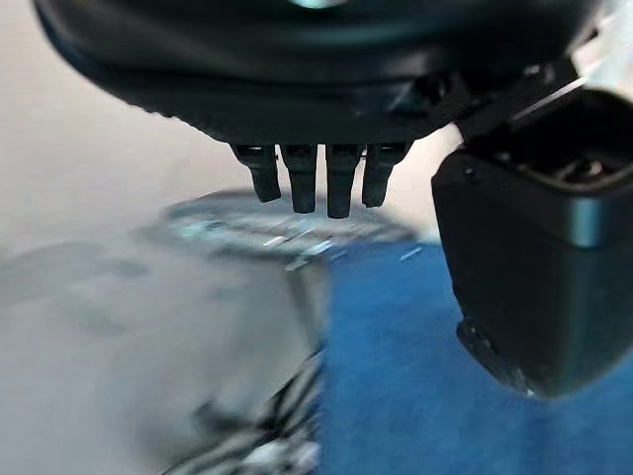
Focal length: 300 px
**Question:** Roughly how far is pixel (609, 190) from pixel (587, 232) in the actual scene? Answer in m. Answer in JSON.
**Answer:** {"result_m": 0.007}

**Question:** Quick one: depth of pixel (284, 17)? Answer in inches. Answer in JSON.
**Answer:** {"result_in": 1.7}

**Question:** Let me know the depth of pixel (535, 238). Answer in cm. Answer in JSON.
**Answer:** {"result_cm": 5.3}

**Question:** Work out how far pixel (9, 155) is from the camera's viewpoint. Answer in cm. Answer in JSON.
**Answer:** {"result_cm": 35.2}

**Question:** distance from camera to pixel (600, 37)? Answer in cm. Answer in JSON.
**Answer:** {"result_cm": 49.2}

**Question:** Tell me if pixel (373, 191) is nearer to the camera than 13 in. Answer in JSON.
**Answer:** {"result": true}

